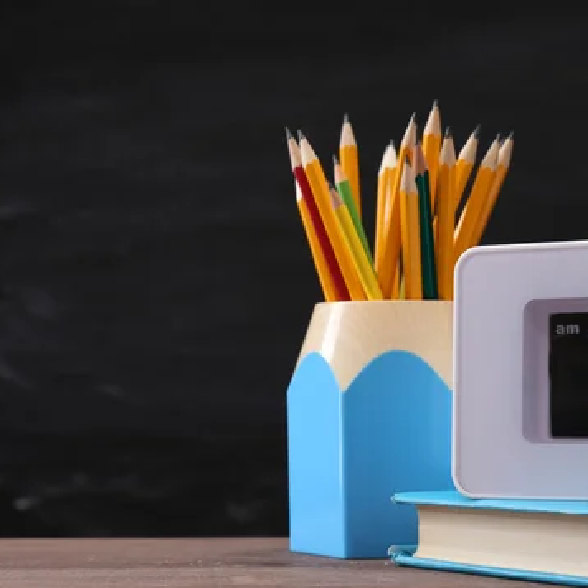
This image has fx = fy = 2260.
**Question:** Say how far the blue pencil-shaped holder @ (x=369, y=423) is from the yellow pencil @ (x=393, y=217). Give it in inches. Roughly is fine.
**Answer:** The distance is about 3 inches.

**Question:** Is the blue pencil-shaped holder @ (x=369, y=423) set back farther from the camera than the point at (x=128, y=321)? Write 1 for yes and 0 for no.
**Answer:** 0

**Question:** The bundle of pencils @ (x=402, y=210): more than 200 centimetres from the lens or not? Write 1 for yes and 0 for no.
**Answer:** 0

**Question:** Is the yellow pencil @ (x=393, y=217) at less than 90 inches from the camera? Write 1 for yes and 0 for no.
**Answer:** 1

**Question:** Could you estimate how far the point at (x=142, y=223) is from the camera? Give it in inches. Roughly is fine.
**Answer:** It's roughly 48 inches from the lens.

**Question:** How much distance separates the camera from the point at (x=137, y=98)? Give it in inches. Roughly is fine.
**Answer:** 48 inches, roughly.

